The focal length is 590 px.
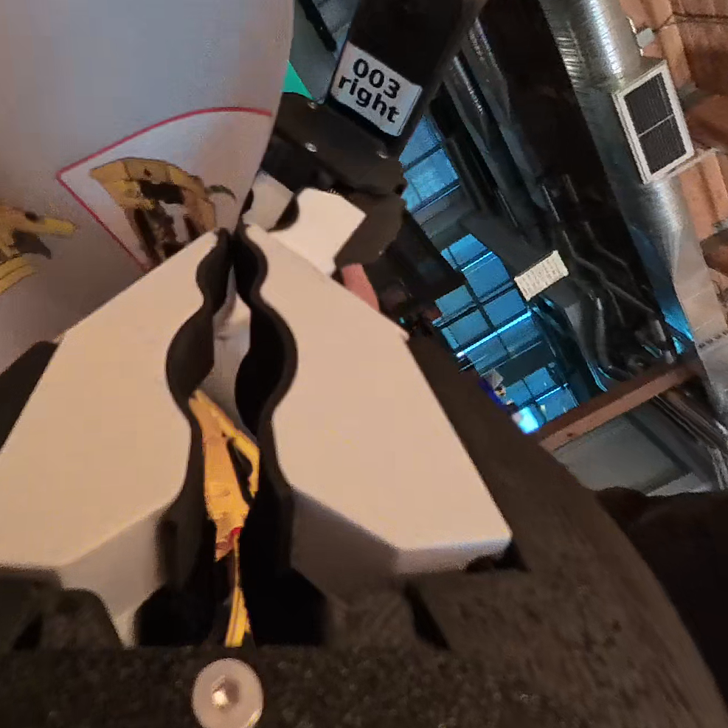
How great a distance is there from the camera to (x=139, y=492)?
7.0 cm

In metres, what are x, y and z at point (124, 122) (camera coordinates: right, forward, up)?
(-0.057, 0.127, 0.057)

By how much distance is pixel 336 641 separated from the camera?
0.062 meters

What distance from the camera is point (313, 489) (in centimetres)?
7.5

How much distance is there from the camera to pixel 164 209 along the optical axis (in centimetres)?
14.6

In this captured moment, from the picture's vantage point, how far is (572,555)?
74mm

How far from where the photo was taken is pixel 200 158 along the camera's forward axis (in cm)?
13.5

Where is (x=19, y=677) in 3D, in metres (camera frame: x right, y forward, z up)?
(-0.030, 0.050, -0.027)

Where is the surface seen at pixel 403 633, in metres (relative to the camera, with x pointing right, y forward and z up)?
(0.003, 0.063, -0.025)

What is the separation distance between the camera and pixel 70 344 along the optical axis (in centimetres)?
8.7

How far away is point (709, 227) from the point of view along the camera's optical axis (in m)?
5.394

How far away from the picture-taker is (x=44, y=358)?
0.084 m
